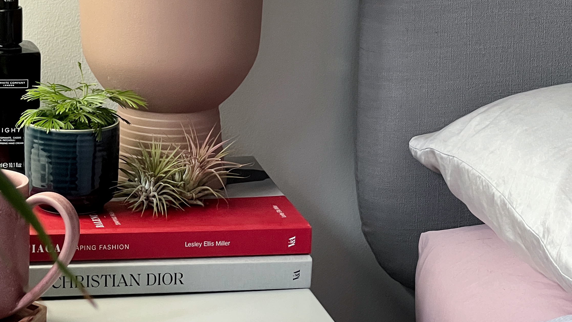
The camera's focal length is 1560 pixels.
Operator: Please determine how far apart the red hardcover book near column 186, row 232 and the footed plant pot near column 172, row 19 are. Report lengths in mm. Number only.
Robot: 163
